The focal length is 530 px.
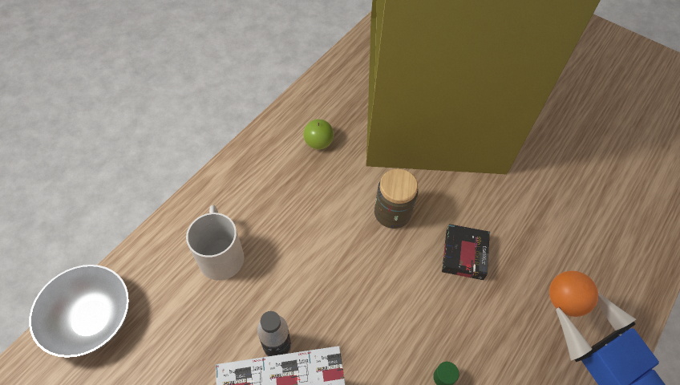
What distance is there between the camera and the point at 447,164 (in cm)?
109.7

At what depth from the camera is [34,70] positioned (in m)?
2.210

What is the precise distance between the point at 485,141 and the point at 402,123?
171 mm

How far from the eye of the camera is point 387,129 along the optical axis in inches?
39.67

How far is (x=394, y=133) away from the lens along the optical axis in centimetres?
101.7

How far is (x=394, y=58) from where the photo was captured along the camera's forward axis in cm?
85.1

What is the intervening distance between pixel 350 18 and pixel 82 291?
6.054ft

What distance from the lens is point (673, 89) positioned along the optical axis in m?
1.254

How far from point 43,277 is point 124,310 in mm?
1020

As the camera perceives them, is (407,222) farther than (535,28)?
Yes

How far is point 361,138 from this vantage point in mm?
1155

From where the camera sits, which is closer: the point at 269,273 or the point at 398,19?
the point at 398,19

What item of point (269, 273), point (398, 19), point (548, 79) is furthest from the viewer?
point (269, 273)

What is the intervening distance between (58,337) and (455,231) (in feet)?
2.389

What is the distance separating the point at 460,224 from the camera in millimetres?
1051

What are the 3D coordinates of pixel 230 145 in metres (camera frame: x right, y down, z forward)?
(-0.235, -0.101, 1.137)

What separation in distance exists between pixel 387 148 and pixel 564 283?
0.413 m

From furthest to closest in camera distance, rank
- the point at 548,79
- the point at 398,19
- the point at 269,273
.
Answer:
the point at 269,273 → the point at 548,79 → the point at 398,19

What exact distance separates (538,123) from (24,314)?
5.308ft

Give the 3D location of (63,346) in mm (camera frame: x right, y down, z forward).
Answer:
(-464, 259, 888)

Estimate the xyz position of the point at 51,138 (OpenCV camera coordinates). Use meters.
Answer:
(-1.108, -0.208, 2.032)

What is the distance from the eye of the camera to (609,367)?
0.788 metres
